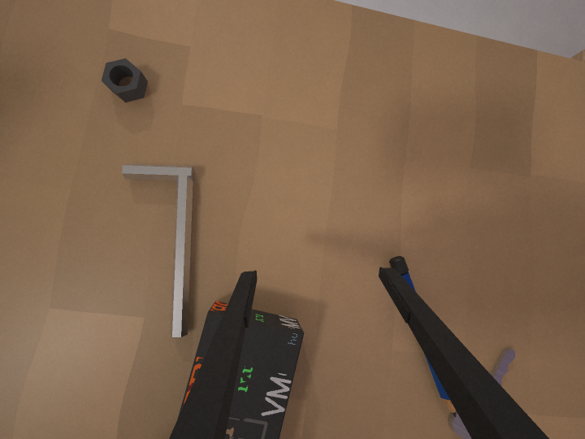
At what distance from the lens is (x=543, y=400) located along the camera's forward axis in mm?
148

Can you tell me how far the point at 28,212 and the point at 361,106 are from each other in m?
0.178

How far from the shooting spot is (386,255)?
0.470ft

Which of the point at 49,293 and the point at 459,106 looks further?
the point at 459,106

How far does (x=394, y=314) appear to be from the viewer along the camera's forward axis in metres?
0.141

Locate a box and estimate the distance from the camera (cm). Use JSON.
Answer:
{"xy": [257, 371], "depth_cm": 10.8}

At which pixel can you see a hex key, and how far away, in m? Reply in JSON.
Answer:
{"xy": [179, 234], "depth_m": 0.123}

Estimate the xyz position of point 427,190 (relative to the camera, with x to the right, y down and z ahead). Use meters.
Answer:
(0.079, -0.017, 0.150)

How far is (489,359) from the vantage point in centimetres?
14.6

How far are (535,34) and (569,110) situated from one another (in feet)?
5.489

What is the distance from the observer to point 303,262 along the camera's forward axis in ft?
0.448

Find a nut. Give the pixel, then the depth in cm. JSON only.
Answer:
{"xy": [123, 71], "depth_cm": 12.9}

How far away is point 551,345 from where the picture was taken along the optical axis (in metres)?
0.152

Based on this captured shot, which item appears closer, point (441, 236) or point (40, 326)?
point (40, 326)

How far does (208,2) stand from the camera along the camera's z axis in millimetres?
142

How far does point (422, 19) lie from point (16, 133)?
153.0cm

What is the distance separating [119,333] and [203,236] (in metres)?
0.059

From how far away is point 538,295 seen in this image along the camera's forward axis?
154mm

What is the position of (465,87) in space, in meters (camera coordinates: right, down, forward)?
(0.108, -0.082, 0.160)
